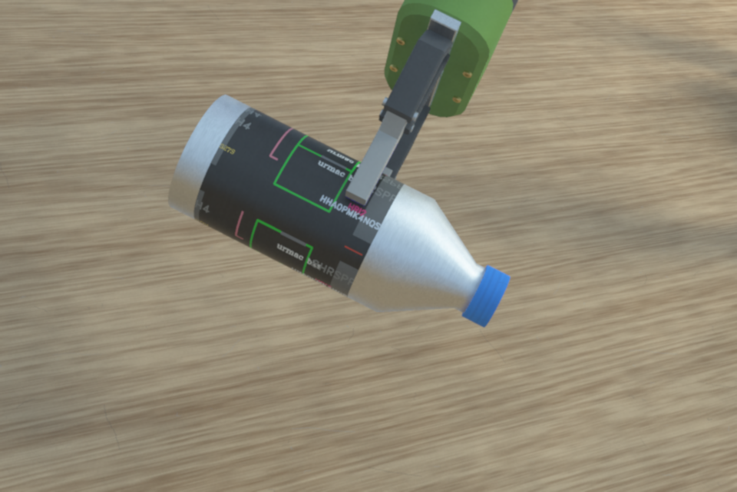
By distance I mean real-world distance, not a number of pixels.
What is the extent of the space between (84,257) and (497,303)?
0.304m

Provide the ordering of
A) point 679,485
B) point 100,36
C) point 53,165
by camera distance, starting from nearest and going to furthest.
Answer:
point 679,485, point 53,165, point 100,36

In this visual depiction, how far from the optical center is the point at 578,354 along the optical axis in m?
0.720

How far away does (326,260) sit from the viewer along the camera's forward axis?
1.729ft

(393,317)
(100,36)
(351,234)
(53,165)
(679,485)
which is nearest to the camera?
(351,234)

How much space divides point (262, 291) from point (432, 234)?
0.211m

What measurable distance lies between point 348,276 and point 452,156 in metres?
0.405

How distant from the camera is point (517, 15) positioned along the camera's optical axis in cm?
122.0

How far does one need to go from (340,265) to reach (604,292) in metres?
0.325

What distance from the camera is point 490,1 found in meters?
0.533

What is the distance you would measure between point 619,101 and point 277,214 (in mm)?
646

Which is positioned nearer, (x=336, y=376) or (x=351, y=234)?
(x=351, y=234)

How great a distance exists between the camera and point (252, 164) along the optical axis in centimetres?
52.3

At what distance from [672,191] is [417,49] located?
0.498 meters

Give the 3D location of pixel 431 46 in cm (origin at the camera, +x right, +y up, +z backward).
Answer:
(3.0, 9.7, -51.2)

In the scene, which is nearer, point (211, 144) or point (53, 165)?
point (211, 144)

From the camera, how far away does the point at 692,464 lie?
652 millimetres

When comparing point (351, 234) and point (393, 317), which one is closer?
point (351, 234)

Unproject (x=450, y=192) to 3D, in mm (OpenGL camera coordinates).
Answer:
(67, 44, -863)

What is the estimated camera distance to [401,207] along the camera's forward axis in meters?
0.526

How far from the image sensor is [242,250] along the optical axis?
74.0 cm

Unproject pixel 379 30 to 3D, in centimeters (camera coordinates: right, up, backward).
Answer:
(1.2, 22.6, -110.6)

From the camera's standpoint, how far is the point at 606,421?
66.9 centimetres
